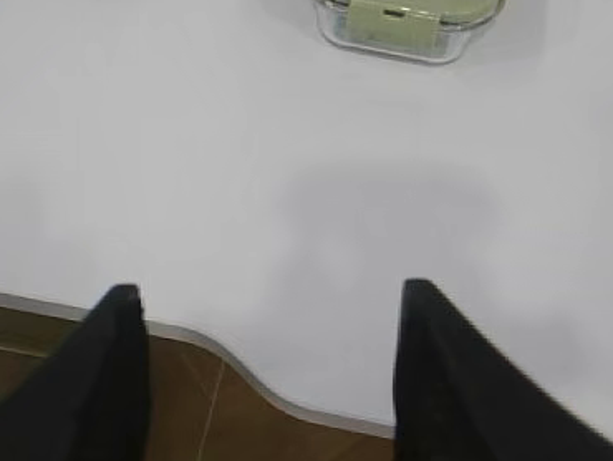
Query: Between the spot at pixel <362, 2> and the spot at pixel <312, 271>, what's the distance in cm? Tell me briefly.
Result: Approximately 13.7 cm.
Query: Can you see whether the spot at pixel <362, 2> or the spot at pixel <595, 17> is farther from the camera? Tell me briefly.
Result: Farther: the spot at pixel <595, 17>
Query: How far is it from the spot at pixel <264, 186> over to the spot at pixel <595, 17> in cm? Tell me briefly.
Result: Straight line: 22.7 cm.
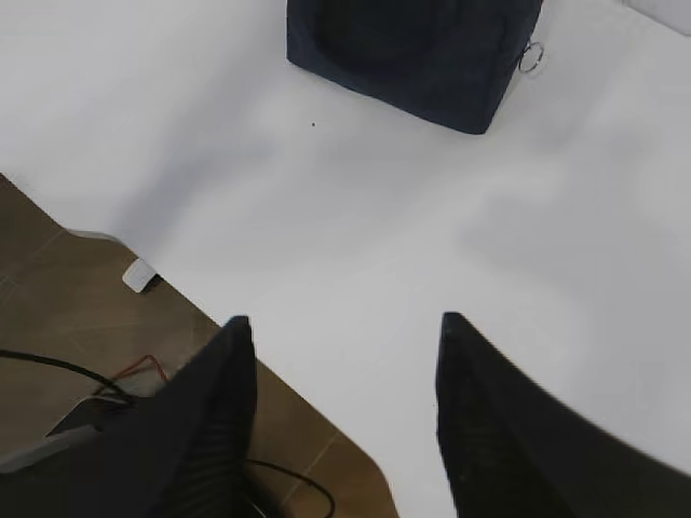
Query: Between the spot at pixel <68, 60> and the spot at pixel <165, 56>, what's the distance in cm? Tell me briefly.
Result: Approximately 10.6 cm.
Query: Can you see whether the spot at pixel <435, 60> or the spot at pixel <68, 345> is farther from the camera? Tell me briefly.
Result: Farther: the spot at pixel <68, 345>
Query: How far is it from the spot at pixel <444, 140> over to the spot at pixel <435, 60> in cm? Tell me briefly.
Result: Straight line: 9.3 cm.
